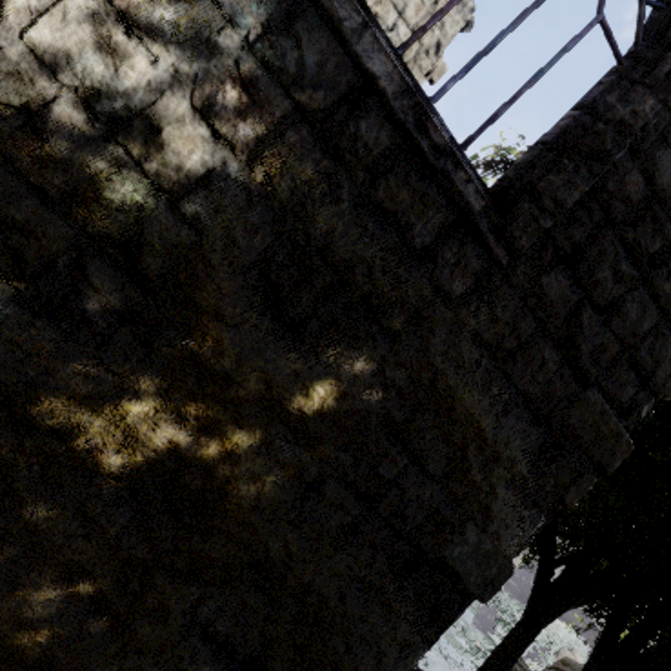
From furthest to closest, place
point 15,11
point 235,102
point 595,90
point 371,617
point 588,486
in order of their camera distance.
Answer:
1. point 588,486
2. point 371,617
3. point 595,90
4. point 235,102
5. point 15,11

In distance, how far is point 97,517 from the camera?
3.27 m

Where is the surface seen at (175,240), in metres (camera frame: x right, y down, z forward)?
(-0.82, -0.50, 2.94)

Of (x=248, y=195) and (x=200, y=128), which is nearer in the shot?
(x=200, y=128)

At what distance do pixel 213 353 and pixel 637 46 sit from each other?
3.51 metres

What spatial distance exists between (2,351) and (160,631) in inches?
75.5

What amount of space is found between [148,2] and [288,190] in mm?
1118

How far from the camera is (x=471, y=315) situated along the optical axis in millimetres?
3746

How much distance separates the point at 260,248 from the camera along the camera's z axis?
10.2ft

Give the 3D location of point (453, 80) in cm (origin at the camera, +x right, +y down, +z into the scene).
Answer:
(73, -158, 343)

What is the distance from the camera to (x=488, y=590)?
14.8 ft

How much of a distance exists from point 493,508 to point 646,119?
9.35ft

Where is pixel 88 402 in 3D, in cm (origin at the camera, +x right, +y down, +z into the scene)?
(-127, 33, 304)

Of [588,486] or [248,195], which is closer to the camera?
[248,195]

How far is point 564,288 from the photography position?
156 inches

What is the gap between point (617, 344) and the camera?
169 inches

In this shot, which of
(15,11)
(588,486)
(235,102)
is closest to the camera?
(15,11)

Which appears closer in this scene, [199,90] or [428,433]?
[199,90]

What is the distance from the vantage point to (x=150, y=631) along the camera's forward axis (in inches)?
141

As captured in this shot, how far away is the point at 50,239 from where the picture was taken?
8.98 feet

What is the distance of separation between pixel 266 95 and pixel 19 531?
259 cm

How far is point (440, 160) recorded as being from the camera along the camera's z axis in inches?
129

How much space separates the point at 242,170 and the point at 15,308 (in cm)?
130
